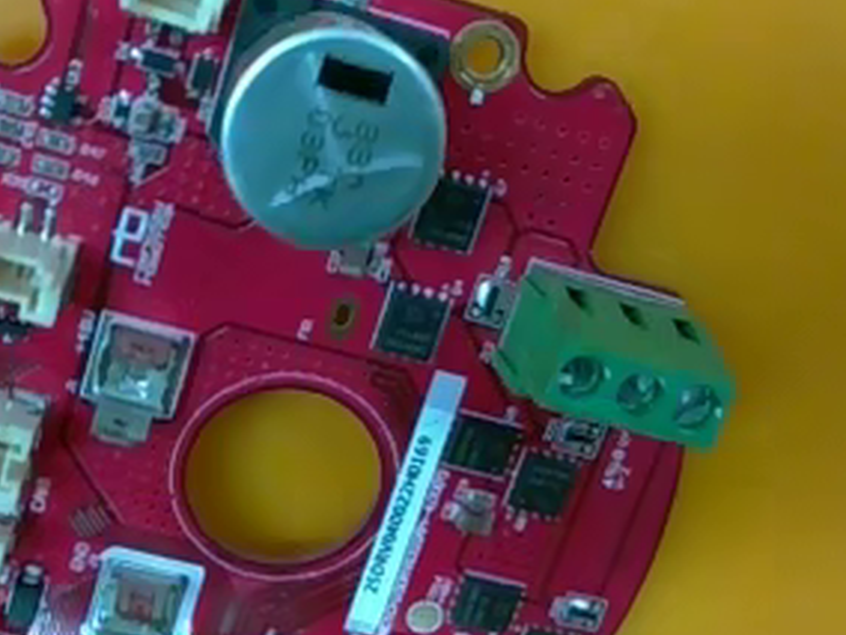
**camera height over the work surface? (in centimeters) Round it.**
11

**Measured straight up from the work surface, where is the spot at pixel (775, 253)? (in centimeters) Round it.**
0

